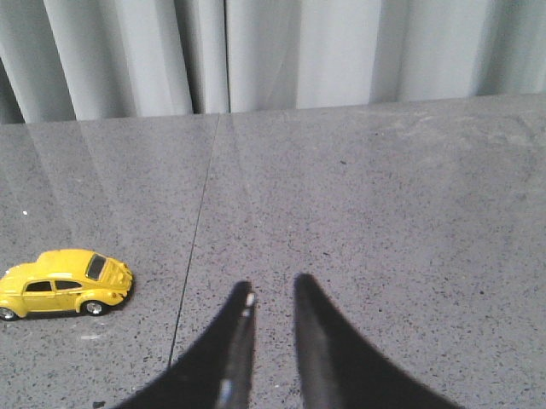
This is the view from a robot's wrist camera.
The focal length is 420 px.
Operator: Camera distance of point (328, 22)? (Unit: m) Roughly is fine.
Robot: 0.63
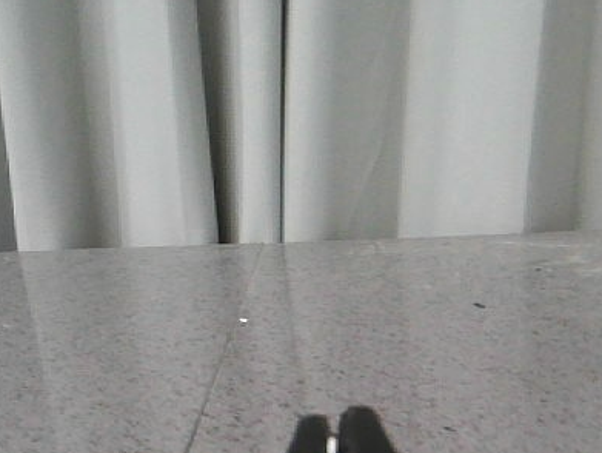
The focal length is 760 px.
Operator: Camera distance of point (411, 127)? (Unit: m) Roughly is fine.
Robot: 0.71
